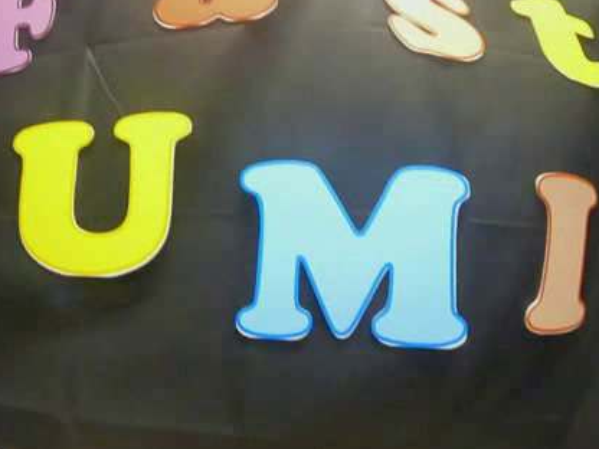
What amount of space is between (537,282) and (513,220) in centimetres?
12.1

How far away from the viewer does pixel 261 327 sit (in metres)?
0.653

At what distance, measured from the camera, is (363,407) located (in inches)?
25.99

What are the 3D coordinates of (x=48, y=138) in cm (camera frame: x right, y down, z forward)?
(-39.1, -18.1, 67.2)

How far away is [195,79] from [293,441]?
0.666 meters

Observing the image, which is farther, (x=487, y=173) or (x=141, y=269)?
(x=487, y=173)

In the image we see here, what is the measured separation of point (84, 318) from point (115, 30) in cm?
57.4

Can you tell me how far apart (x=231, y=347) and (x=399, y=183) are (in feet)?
1.244

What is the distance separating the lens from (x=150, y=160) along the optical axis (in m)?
0.676

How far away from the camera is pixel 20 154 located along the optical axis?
666 millimetres

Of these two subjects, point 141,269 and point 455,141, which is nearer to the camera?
point 141,269

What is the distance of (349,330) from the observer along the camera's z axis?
0.663 m

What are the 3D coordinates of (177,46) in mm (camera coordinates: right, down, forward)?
(-173, -350, 707)

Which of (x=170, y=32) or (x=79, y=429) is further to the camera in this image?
(x=170, y=32)

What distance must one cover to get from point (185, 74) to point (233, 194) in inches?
9.68

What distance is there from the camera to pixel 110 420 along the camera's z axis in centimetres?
61.6

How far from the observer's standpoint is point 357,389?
2.171 feet

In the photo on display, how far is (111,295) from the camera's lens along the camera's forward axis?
2.113 feet

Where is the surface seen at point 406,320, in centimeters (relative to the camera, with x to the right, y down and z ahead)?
(16.5, 15.3, 67.2)

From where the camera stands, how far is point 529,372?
698 mm

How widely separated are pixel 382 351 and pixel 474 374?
17.5 centimetres
